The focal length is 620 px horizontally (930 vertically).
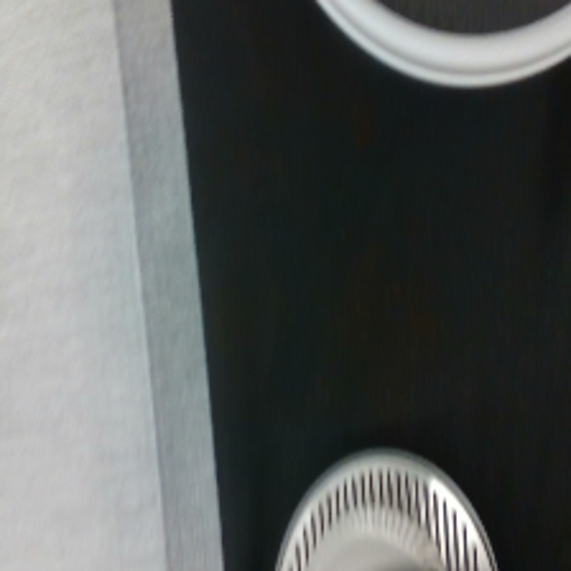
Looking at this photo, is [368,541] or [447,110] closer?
[368,541]

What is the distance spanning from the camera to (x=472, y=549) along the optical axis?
402mm

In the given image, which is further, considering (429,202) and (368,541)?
(429,202)

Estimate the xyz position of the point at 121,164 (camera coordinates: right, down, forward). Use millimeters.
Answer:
(-124, -58, 448)

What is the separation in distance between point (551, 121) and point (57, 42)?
0.34 m

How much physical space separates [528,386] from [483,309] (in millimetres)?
45

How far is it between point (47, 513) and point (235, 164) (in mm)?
216

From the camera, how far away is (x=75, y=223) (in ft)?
1.48

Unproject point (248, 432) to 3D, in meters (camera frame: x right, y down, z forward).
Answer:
(-0.033, 0.069, 0.441)

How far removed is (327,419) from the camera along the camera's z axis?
0.44 metres

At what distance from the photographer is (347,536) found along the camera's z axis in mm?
392

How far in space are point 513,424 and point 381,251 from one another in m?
0.12

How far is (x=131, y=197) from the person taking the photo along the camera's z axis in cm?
44.7

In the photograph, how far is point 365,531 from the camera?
39.0cm

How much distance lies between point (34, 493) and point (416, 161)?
31.4 centimetres

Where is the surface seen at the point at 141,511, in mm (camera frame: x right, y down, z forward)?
(-110, 107, 450)

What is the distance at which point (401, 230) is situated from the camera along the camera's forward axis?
43.1 centimetres

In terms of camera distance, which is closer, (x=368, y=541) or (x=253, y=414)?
(x=368, y=541)

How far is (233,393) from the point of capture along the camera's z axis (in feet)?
1.45

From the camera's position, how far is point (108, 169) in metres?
0.45

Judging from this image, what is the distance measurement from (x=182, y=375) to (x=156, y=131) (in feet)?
0.39
